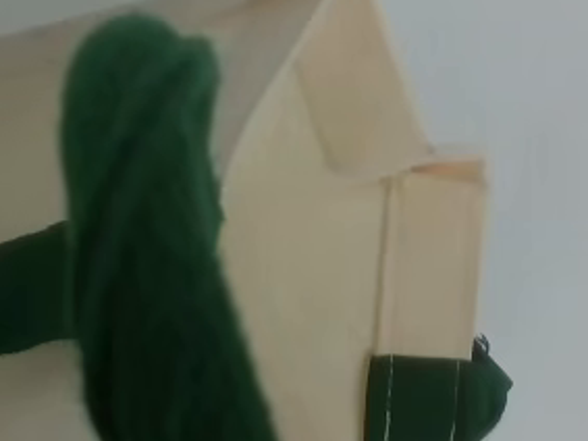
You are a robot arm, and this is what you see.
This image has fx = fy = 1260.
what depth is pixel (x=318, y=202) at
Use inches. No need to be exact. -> It's about 17in away.
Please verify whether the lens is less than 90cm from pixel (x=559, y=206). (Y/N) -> Y.
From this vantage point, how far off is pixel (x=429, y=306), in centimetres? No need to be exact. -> 46cm.
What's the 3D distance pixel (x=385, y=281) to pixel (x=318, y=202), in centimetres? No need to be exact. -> roughly 4cm
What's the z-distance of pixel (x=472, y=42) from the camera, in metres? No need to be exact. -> 0.53m.
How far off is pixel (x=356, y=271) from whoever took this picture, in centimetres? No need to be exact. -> I'd say 44cm.
